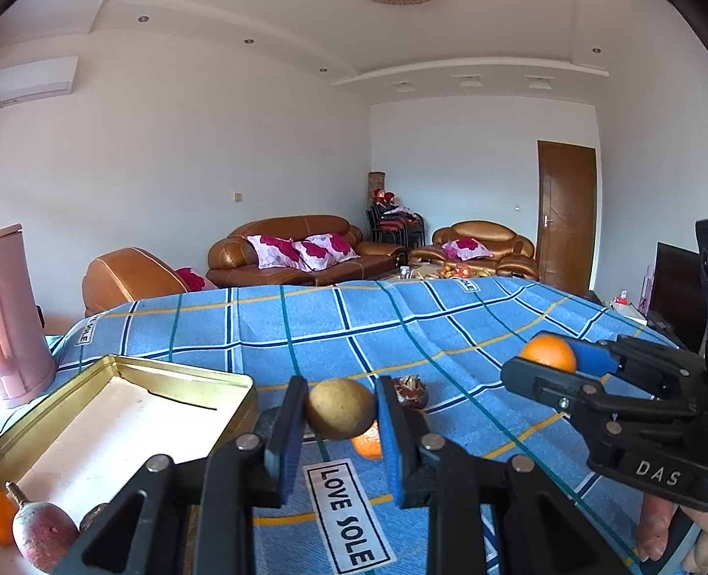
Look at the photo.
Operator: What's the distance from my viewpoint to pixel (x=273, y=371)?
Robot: Relative to the camera, pixel (x=273, y=371) sits at a depth of 0.315 m.
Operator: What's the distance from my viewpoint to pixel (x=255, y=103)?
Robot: Relative to the camera, pixel (x=255, y=103) sits at a depth of 2.625 m.
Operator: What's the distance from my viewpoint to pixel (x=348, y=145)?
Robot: Relative to the camera, pixel (x=348, y=145) sits at a depth of 4.003 m.
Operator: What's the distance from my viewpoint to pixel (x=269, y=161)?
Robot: Relative to the camera, pixel (x=269, y=161) sits at a depth of 2.951 m.
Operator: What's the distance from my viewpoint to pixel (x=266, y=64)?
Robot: Relative to the camera, pixel (x=266, y=64) sits at a depth of 2.582 m.
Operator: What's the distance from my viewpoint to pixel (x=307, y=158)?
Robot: Relative to the camera, pixel (x=307, y=158) sits at a depth of 3.404 m.
